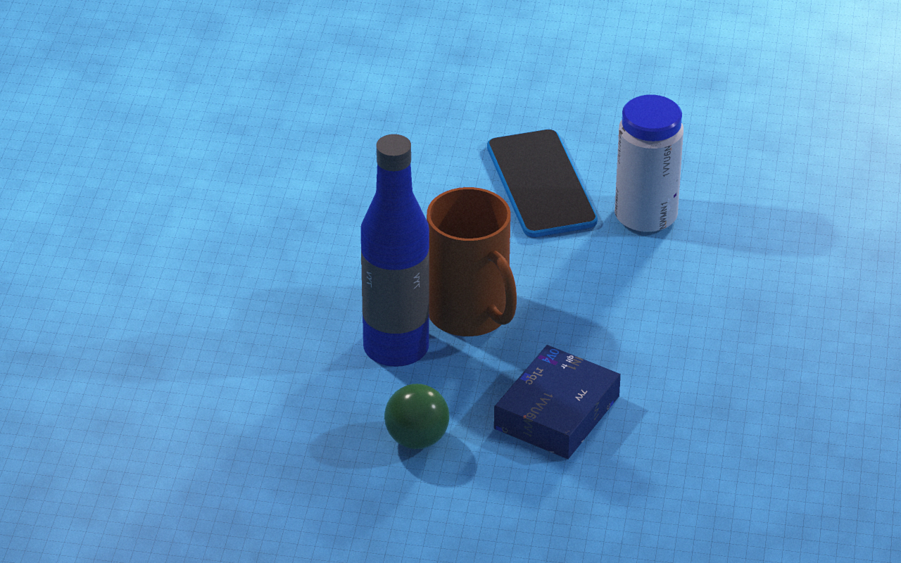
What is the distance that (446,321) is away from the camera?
8.719 feet

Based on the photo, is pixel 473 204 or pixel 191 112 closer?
pixel 473 204

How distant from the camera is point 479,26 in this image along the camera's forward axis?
302.4 cm

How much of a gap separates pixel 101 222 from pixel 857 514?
78.3cm

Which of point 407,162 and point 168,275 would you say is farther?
point 168,275

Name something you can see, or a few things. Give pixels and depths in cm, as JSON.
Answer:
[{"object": "box", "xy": [557, 401], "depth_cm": 255.6}, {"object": "ball", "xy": [417, 416], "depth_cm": 251.3}]

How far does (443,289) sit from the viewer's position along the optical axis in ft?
8.643

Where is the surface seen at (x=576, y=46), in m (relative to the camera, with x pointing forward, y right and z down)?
(2.998, 0.130, -0.241)

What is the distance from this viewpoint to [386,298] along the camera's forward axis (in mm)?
2578

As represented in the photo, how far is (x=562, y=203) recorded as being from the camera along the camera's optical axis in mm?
2794

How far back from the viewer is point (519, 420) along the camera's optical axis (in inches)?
100.19

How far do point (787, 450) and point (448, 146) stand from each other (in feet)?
1.707

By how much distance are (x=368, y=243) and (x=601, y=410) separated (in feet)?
0.832

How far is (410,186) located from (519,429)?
23.3 cm

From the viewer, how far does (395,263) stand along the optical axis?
8.370 feet

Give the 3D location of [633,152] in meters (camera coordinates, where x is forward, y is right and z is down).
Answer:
(2.711, 0.170, -0.120)

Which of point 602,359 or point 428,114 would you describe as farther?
point 428,114

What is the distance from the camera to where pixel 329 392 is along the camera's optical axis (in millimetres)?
2606
